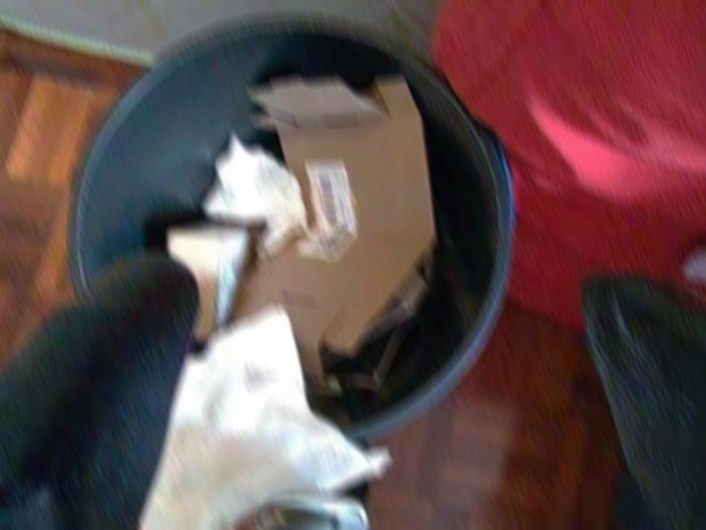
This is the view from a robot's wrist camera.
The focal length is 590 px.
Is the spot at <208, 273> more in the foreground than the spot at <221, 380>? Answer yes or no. No
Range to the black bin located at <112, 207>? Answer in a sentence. The black bin located at <112, 207> is at a depth of 40.9 centimetres.
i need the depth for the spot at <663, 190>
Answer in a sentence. In this image, the depth of the spot at <663, 190> is roughly 35.1 centimetres.
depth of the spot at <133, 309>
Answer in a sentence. The distance from the camera to the spot at <133, 309> is 8.0 centimetres.
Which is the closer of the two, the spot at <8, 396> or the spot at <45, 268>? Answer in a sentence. Between the spot at <8, 396> and the spot at <45, 268>, the one closer to the camera is the spot at <8, 396>.
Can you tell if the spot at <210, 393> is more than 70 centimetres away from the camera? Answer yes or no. No
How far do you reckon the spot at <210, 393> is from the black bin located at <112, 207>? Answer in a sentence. From the spot at <210, 393> to the black bin located at <112, 207> it is 14.8 centimetres.
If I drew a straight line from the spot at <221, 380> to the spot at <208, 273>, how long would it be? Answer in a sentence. The Euclidean distance from the spot at <221, 380> to the spot at <208, 273> measures 10.4 centimetres.
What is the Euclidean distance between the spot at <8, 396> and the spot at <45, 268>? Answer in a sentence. In the real scene, the spot at <8, 396> and the spot at <45, 268> are separated by 68.6 centimetres, point to point.
